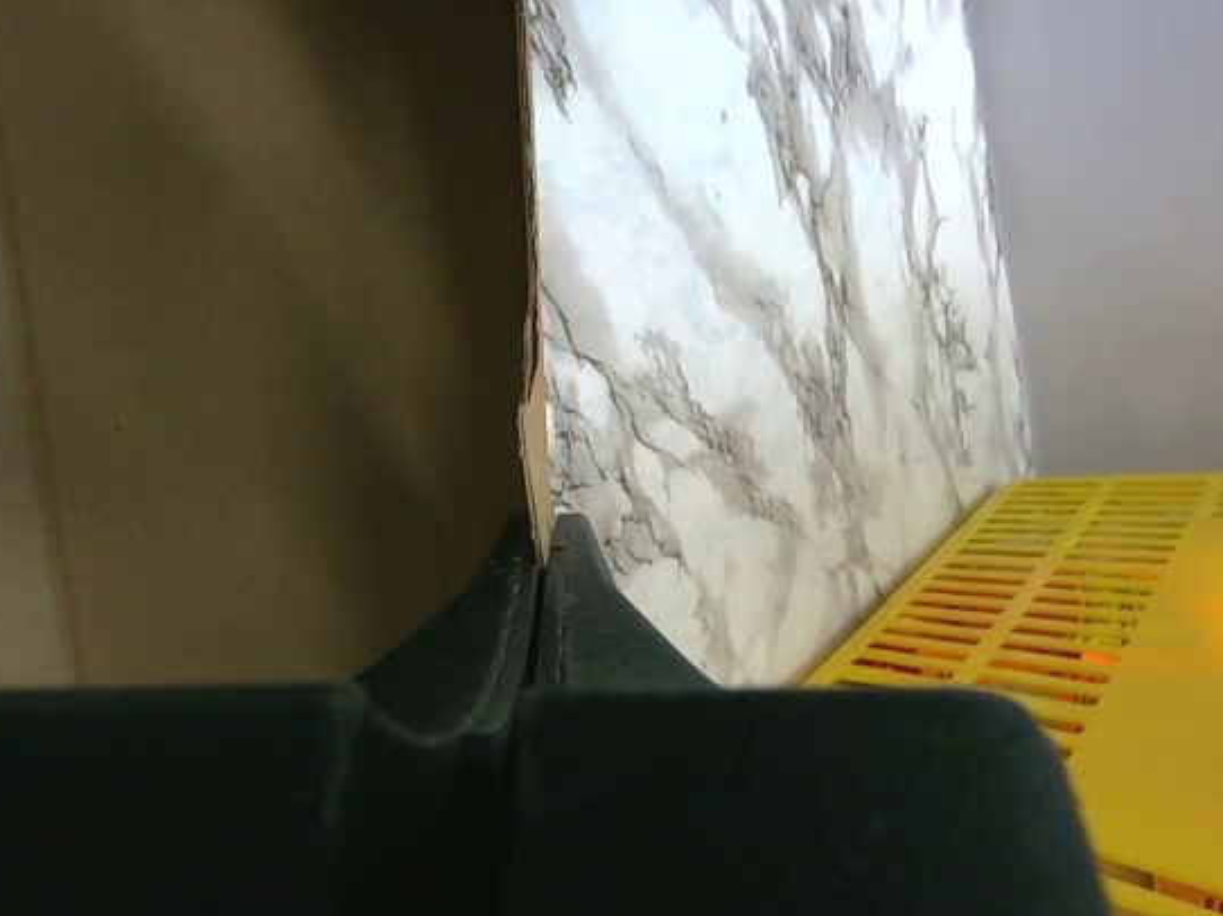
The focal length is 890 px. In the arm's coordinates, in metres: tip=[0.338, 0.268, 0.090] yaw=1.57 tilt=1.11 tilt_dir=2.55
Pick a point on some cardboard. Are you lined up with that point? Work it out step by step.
Cardboard: pixel (201, 400)
Spot straight below the gripper: (391, 511)
Gap right in the picture: about -0.032 m
Gap up in the picture: about 0.023 m
Picture right, in the arm's axes = (cos(yaw), sin(yaw)) = (cos(1.57), sin(1.57)) = (0.001, 1.000)
Picture up, in the arm's axes = (-sin(yaw), cos(yaw)) = (-1.000, 0.001)
Move = gap right * picture right + gap up * picture up = -0.032 * (0.001, 1.000) + 0.023 * (-1.000, 0.001) = (-0.023, -0.032) m
Goal = tip + move = (0.338, 0.268) + (-0.023, -0.032) = (0.315, 0.236) m
Length of the move = sqrt((-0.023)^2 + (-0.032)^2) = 0.039 m
Lined up (within 0.02 m)? 0.039 >= 0.02, so no
